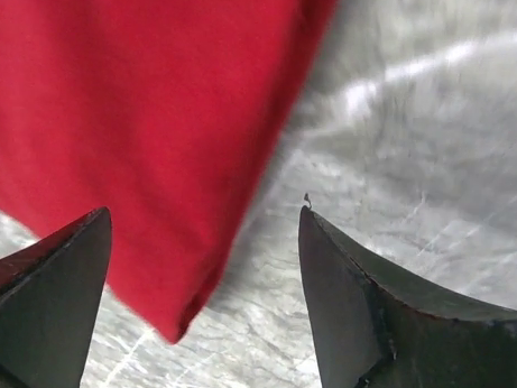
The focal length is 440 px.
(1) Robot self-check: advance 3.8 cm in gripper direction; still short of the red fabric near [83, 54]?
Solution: Yes.
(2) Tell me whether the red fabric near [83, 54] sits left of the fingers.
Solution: Yes.
